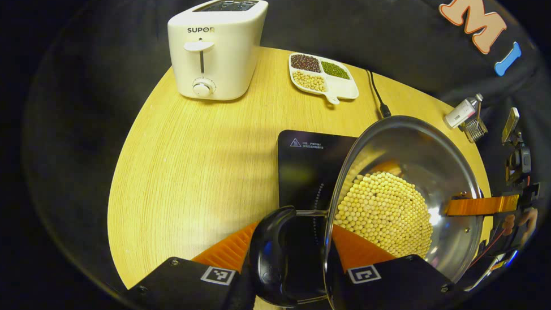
Question: Which of pixel (289,171) or pixel (182,261) is the shorter distance from the camera?
Answer: pixel (182,261)

Question: Compare pixel (280,30) with pixel (232,252): which one is closer to the camera?
Answer: pixel (232,252)

Question: In this image, is pixel (396,32) over 0.61 m away from the camera?
Answer: no

Question: From this vantage point, how far off is pixel (305,238)? A rough figure will do.
Answer: 0.14 m

Question: What's the camera's distance to pixel (351,44)? A rough figure will do.
Answer: 0.35 m

Question: What's the length of the vector from pixel (289,171) to pixel (351,44)? A rough figure will do.
Answer: 0.42 m

